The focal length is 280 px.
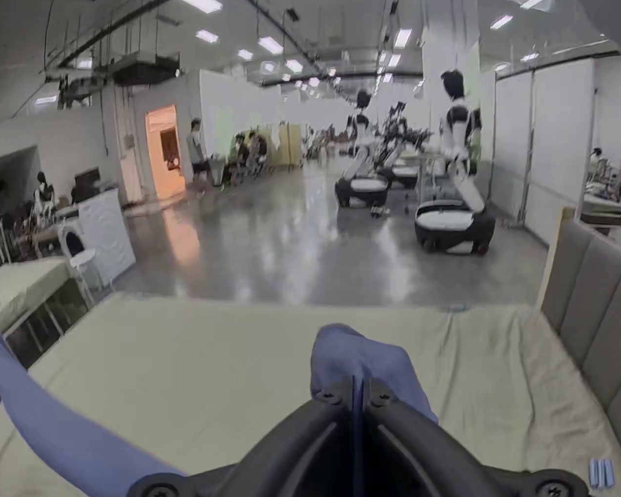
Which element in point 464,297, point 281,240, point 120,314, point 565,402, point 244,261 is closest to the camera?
point 565,402

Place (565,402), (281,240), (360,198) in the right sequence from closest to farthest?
1. (565,402)
2. (281,240)
3. (360,198)

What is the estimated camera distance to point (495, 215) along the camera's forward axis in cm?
299.9

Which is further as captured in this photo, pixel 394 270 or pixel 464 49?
pixel 464 49

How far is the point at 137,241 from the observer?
3.739 metres

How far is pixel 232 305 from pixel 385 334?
59.7 centimetres

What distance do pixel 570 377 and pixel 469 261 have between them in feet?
5.786

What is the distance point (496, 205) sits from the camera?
3.258m

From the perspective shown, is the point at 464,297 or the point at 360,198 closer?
the point at 464,297

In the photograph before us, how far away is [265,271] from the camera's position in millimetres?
2403

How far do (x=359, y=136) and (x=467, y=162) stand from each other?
1.704 metres

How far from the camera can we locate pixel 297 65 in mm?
6947

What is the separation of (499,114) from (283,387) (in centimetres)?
400.9

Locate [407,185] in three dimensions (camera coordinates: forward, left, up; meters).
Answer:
(4.554, -1.652, 1.103)

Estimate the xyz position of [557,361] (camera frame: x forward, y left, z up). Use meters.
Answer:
(0.529, -0.688, -0.319)

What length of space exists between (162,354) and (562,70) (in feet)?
10.943

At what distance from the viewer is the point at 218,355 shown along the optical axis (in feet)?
2.656

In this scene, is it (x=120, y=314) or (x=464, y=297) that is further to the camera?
(x=464, y=297)

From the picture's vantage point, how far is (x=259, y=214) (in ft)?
13.538

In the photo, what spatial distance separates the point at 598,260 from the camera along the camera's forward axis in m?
0.453

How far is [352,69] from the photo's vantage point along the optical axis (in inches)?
274.33

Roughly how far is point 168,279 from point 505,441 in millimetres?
2727

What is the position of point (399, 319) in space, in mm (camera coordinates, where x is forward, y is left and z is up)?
(871, -291, -237)
